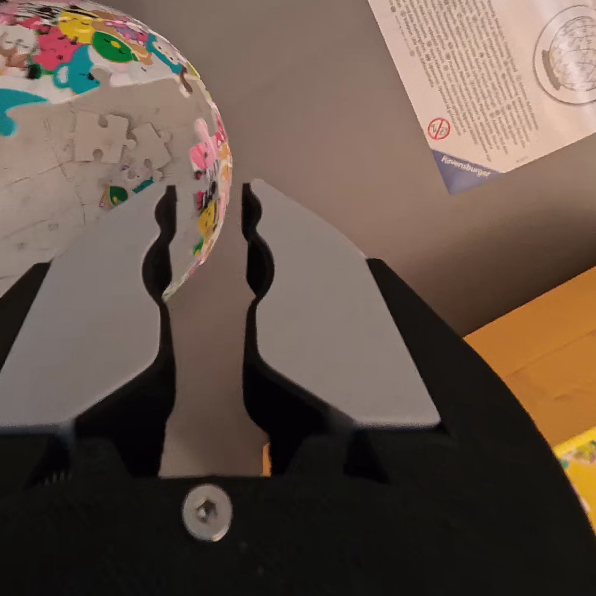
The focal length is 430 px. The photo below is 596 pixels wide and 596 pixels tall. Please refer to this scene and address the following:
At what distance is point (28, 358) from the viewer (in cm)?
6.9

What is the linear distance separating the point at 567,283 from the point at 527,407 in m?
0.105

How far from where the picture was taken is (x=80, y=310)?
0.078 meters

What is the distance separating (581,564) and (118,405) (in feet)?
0.199

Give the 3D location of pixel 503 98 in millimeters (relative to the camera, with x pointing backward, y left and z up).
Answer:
(-244, -110, 111)

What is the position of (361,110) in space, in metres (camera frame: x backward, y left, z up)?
(-0.234, -0.034, 0.105)

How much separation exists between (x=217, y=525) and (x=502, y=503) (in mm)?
36

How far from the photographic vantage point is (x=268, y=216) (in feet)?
0.357

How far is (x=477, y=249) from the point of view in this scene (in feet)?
0.893

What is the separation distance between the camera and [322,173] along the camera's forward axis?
0.241 meters

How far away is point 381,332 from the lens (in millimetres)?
86

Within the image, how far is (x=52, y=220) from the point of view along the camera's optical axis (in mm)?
114

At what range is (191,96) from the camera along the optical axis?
0.407ft

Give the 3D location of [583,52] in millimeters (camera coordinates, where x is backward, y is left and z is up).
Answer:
(-243, -150, 134)

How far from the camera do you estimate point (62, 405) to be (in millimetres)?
65
